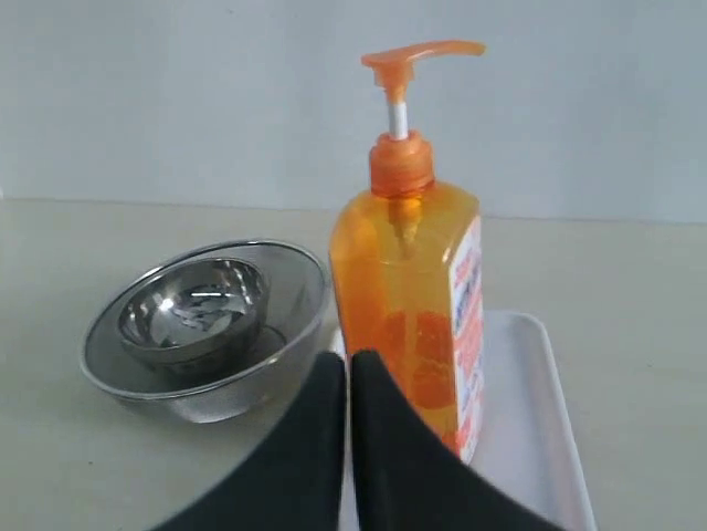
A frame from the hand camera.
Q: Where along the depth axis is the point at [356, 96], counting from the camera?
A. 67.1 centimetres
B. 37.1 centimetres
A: A.
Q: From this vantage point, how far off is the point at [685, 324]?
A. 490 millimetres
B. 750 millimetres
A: A.
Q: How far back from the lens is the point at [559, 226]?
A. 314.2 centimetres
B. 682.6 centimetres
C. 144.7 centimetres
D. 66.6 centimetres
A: D.
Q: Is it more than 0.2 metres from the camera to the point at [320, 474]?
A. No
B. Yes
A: A.
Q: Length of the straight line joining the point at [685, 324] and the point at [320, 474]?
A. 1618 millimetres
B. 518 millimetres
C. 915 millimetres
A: B.
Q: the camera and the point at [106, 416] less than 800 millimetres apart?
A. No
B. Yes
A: B.
